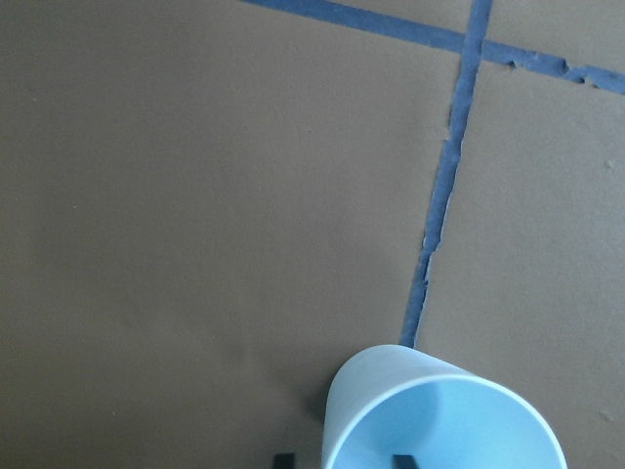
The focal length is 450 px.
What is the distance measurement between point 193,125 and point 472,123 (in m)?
0.133

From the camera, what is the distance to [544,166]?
222 millimetres

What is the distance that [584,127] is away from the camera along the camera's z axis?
22.3 cm

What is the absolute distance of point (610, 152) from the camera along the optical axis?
22.4 cm

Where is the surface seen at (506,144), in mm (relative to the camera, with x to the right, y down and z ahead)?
(94, -45, 221)

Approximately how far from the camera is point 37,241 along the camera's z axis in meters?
0.209

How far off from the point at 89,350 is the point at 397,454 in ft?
0.504

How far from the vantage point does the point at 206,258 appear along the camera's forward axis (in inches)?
8.40

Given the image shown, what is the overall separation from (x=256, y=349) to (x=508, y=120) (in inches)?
6.45

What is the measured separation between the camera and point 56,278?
0.209m

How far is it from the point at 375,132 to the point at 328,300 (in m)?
0.083

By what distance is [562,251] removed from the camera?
0.223m

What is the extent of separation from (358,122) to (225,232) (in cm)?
8.2

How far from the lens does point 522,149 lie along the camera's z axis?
221mm

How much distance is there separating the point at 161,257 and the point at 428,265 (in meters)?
0.127

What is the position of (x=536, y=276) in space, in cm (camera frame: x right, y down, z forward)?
(11.0, 1.9, 22.3)

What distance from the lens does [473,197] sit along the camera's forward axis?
220mm

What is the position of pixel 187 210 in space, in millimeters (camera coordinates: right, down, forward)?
(-58, -12, 213)
